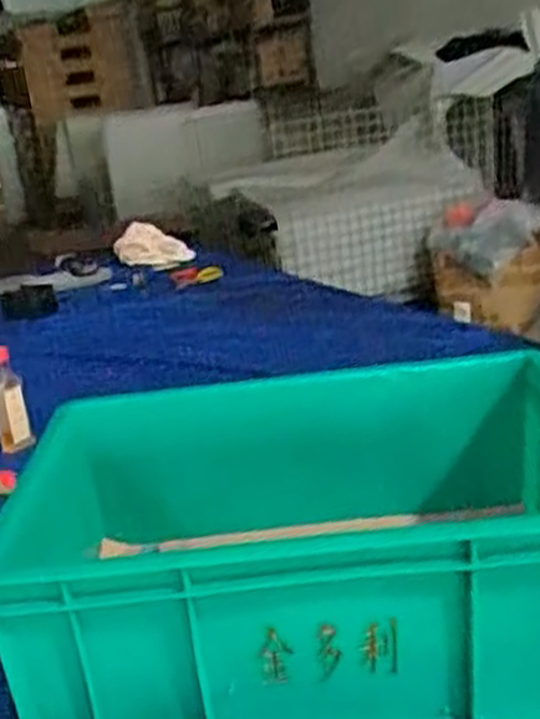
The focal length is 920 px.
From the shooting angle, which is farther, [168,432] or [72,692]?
[168,432]

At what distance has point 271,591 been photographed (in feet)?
1.643

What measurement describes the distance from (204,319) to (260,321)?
104mm

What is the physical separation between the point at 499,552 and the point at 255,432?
0.937ft

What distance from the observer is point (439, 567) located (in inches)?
19.48

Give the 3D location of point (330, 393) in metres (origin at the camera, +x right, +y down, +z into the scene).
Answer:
(0.048, 0.028, 0.740)

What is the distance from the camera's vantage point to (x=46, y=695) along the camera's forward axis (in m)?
0.526

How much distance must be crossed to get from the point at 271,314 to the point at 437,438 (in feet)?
3.223

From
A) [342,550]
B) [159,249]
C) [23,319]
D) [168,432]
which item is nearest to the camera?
[342,550]

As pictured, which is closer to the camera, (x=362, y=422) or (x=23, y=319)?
(x=362, y=422)

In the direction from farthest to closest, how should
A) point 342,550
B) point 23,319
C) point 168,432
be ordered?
point 23,319
point 168,432
point 342,550

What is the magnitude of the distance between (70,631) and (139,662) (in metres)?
0.046

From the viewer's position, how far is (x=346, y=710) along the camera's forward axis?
531 millimetres

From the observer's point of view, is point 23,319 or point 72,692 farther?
point 23,319

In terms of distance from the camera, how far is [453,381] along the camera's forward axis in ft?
2.450

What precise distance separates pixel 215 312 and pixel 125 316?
16.6 centimetres

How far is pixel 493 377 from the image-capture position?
74.6 centimetres

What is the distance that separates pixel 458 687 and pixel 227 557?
0.164 metres

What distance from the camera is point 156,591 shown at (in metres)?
0.497

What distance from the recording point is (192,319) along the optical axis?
5.637 feet

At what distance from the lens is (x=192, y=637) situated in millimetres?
510

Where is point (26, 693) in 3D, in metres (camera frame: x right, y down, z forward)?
(-0.146, 0.199, 0.526)

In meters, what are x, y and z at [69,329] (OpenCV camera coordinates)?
(-0.368, -0.054, 1.695)
